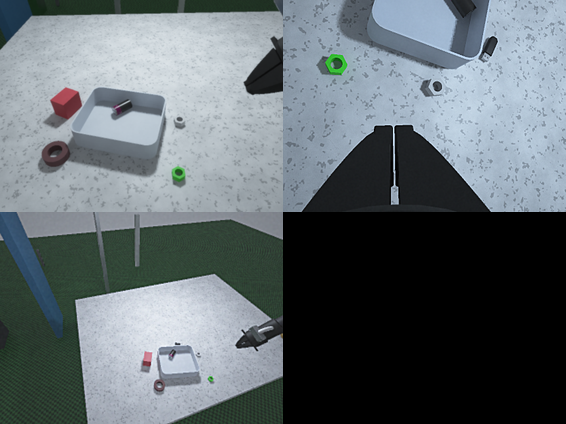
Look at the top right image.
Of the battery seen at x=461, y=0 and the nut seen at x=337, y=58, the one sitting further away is the battery.
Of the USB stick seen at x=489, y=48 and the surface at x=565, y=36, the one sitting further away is the surface at x=565, y=36.
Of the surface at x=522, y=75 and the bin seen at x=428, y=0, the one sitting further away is the surface at x=522, y=75.
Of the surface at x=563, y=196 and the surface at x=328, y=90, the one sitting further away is the surface at x=563, y=196.
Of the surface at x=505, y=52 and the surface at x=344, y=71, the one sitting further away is the surface at x=505, y=52.
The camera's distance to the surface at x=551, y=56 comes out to 46.4 centimetres.
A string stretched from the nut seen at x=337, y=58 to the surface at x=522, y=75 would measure 32.3 centimetres.
